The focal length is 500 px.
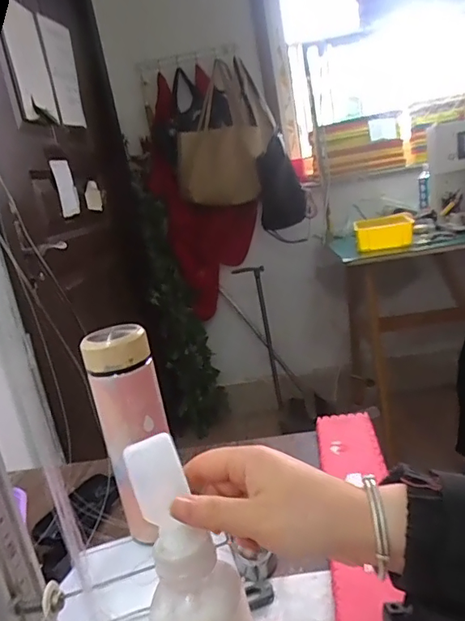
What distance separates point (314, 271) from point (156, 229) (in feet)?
2.05

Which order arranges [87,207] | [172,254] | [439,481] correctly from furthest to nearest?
[172,254], [87,207], [439,481]

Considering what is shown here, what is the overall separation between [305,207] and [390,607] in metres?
1.54

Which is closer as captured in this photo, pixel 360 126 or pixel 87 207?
pixel 87 207

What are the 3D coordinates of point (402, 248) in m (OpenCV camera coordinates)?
(0.493, -0.180, 1.441)

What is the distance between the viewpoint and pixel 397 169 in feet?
5.92

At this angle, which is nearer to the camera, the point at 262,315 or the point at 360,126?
the point at 360,126

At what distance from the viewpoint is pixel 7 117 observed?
1.08 m

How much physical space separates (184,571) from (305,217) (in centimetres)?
157.9

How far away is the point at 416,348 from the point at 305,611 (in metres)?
1.68

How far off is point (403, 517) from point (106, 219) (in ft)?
4.72

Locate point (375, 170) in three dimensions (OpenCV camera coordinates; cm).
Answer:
(51.7, -50.5, 179.3)

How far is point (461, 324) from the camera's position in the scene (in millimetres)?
1855

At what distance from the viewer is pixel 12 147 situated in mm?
1073

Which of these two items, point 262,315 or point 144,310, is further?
point 262,315

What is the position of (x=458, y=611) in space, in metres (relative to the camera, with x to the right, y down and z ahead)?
(0.133, 0.176, 0.290)

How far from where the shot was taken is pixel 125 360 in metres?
0.46

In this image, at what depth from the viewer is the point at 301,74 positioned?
66.40 inches

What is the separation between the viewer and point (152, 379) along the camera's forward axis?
491mm

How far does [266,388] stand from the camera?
2048 millimetres

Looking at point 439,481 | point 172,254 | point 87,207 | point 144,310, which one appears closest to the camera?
point 439,481

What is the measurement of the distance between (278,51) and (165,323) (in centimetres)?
100.9

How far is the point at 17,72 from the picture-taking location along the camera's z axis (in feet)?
3.76
